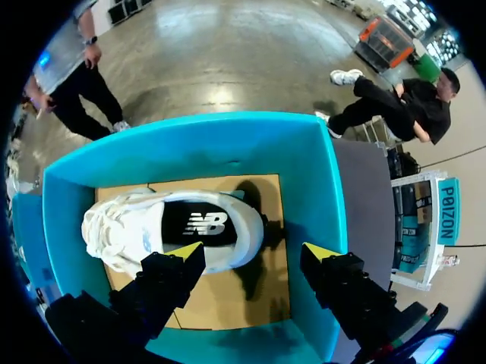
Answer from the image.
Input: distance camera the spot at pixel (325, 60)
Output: About 142.6 centimeters.
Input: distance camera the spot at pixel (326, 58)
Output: About 144.5 centimeters.
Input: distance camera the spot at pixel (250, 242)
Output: About 11.3 centimeters.
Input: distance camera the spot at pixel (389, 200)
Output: About 29.5 centimeters.
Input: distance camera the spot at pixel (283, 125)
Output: About 12.4 centimeters.
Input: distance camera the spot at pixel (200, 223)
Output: About 18.3 centimeters.
